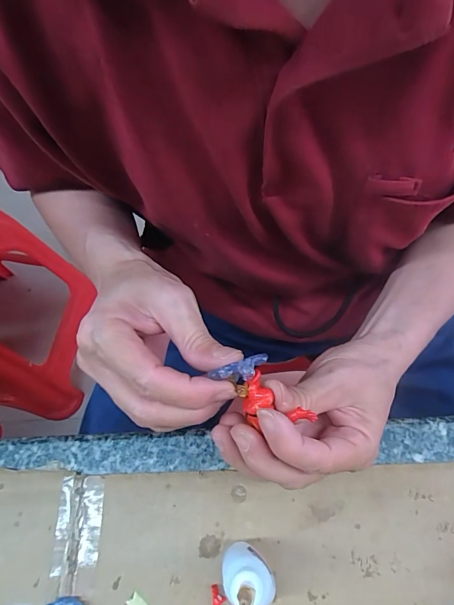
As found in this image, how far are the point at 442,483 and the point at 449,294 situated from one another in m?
0.134

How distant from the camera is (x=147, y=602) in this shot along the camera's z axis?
20.9 cm

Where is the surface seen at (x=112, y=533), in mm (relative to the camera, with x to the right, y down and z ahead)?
(-73, 151, 229)

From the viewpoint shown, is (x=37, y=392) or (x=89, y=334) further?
(x=37, y=392)

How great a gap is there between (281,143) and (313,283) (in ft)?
0.530

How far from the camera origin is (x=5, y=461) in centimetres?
26.4

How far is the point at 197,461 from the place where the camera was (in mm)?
251

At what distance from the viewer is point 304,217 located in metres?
0.245

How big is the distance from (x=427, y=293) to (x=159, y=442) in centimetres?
22.2

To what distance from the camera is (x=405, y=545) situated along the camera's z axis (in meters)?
0.208

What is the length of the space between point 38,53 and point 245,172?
110 mm

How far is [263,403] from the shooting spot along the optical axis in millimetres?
176

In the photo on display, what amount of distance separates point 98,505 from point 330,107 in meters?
0.267

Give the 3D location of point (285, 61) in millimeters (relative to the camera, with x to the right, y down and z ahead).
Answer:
(26, -99, 173)

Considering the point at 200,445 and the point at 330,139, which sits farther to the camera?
the point at 200,445

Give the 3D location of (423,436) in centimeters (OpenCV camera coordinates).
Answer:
(13.8, 9.5, 24.2)

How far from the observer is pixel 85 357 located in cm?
19.4

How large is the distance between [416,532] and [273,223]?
219 mm

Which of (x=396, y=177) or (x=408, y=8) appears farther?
(x=396, y=177)

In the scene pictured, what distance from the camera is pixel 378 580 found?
0.200 metres

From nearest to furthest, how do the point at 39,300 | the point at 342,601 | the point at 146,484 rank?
1. the point at 342,601
2. the point at 146,484
3. the point at 39,300

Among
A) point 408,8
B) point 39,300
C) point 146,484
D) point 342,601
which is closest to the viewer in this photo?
point 408,8

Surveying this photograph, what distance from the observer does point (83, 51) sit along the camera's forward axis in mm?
200
